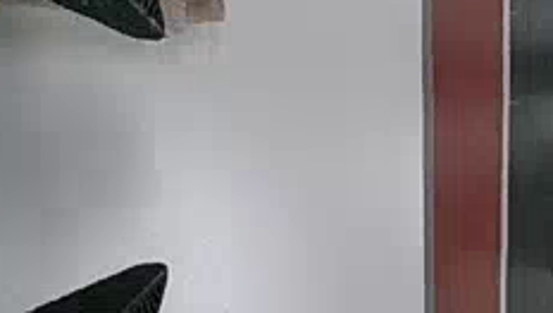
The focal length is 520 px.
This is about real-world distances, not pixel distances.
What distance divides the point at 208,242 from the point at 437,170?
2.051 m

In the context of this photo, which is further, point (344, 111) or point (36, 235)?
point (344, 111)

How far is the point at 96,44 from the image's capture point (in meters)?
0.246

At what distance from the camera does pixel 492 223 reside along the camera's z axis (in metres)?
2.737

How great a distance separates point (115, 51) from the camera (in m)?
0.252

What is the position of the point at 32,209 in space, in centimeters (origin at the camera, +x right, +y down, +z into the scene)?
(-10.0, 2.2, 23.5)

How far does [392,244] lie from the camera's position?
43.0 cm

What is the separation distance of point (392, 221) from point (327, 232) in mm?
85

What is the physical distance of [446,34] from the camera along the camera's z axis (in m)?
2.194

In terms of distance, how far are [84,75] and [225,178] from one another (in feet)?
0.307

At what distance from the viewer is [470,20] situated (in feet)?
7.783

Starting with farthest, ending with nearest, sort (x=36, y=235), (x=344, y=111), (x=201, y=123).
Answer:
(x=344, y=111) > (x=201, y=123) > (x=36, y=235)

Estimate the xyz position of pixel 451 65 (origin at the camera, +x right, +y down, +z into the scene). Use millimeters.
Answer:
(796, -412, 2253)

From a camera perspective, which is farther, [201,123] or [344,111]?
[344,111]

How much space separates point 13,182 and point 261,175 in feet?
0.436

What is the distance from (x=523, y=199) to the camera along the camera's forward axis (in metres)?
3.124

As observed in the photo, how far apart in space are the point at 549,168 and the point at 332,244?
3.715 m

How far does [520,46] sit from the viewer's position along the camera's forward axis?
2917mm

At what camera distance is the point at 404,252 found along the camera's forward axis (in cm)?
44.6

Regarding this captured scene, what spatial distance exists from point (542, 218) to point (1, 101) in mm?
3834

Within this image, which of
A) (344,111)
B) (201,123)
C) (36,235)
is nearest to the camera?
(36,235)

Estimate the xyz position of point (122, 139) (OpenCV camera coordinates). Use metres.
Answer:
(-0.070, -0.008, 0.258)

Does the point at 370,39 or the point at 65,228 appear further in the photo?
the point at 370,39
